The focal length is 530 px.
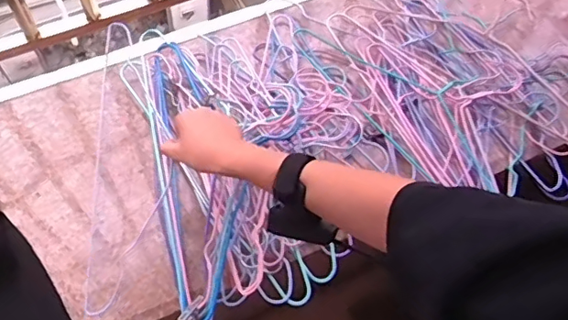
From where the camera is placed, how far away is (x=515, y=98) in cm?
84.5

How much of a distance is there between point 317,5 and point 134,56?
0.34m

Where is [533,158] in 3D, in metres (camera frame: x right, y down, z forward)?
(0.360, -0.005, 0.826)

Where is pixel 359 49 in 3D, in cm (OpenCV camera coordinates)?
(11.7, -17.8, 86.4)

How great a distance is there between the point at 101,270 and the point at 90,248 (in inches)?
1.36

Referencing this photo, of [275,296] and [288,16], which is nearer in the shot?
[275,296]

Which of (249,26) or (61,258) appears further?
(249,26)

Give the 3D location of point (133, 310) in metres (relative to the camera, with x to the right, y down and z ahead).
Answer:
(-0.201, 0.197, 0.690)

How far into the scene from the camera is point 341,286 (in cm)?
136.7

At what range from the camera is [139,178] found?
30.51 inches

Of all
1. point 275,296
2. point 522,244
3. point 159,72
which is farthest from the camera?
point 159,72

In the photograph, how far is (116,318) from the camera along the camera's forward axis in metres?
0.69

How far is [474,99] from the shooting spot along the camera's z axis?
0.83 m

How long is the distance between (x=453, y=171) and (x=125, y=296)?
0.49m

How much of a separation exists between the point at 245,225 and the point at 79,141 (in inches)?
11.48

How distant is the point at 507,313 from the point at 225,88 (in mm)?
569

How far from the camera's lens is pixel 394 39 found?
2.968ft

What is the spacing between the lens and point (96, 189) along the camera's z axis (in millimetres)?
756

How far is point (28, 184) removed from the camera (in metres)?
0.75

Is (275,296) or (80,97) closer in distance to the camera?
(275,296)

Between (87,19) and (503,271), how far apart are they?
794mm

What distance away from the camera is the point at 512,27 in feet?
3.05

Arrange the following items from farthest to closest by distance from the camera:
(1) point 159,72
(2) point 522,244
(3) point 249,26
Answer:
(3) point 249,26 > (1) point 159,72 > (2) point 522,244
